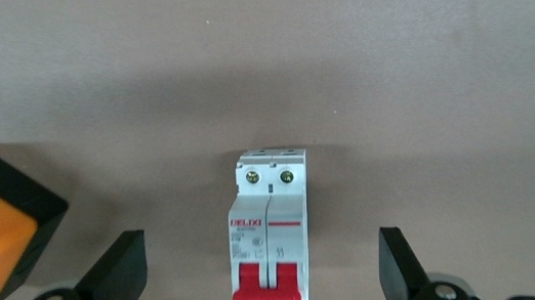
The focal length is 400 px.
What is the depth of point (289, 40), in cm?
24.2
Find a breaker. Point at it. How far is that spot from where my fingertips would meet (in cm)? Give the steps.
Where the fingertips would meet: pixel (262, 236), depth ≈ 16.4 cm
Breaker: pixel (269, 228), depth ≈ 18.6 cm
Forward = object depth - fingertip depth = 18.6 - 16.4 = 2.2 cm
Right of the fingertips ≈ 0.2 cm
Down from the fingertips ≈ 0.5 cm
Straight-line distance = √(forward² + right² + down²) = √(2.2² + 0.2² + 0.5²) = 2.3 cm
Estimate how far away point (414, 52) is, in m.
0.24
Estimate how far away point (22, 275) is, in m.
0.25
